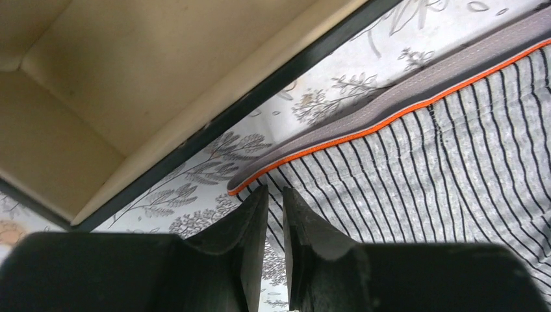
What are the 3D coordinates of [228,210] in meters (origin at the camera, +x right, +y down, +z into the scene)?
(-0.029, 0.030, 0.165)

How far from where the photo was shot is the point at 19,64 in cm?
11.3

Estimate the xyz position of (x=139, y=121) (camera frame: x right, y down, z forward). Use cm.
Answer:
(-6.4, -1.8, 12.9)

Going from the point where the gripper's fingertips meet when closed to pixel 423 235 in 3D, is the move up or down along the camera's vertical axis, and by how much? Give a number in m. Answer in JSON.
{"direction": "down", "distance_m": 0.030}

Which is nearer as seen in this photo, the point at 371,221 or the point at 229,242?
the point at 229,242

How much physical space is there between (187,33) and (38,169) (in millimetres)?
75

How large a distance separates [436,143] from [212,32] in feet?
0.401

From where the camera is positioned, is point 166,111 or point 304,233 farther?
point 166,111

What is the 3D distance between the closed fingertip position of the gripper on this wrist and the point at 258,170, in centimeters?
1.5

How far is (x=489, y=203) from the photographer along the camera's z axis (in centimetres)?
16.6

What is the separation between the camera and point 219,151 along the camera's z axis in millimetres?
145

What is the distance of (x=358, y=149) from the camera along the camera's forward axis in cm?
14.5

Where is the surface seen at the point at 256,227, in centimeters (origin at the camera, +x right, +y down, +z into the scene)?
(-0.9, 2.9, 11.9)

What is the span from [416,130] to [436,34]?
4.5 cm

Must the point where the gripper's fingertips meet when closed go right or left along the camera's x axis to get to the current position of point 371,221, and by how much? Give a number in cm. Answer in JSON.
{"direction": "right", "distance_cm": 6.0}

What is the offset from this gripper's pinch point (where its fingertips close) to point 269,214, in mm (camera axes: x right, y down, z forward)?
(-2, 14, 19)

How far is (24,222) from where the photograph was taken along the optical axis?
16.4cm

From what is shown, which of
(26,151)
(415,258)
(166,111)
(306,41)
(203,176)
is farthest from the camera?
(203,176)

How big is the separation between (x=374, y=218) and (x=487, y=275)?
0.475 feet

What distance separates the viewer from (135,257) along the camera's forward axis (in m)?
0.033

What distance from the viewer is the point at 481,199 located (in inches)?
6.48

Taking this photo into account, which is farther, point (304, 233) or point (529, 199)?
point (529, 199)

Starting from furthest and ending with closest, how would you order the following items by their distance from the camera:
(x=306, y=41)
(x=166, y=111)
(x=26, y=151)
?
(x=166, y=111)
(x=26, y=151)
(x=306, y=41)

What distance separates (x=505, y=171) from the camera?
0.511 feet

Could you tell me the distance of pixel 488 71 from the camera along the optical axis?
12.6 centimetres

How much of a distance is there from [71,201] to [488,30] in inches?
7.25

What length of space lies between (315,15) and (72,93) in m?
0.109
